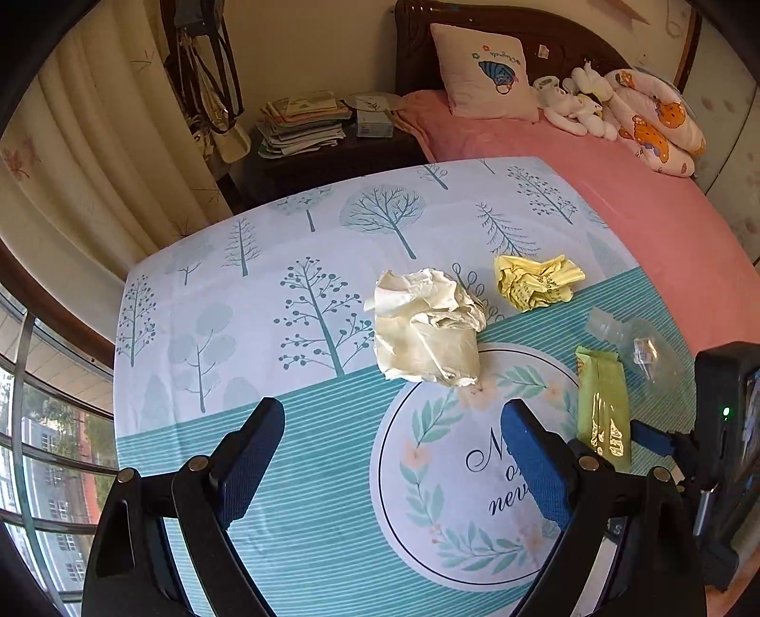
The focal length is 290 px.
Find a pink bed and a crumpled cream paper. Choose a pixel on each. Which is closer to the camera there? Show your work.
Pink bed: at (617, 199), depth ~ 56.1 cm
Crumpled cream paper: at (427, 327), depth ~ 18.0 cm
Depths: 18.0 < 56.1
Answer: crumpled cream paper
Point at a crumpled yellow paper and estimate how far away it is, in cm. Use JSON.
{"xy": [536, 282], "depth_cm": 21.4}
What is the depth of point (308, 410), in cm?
20.4
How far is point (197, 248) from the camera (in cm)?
28.3
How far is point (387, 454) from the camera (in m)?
0.190
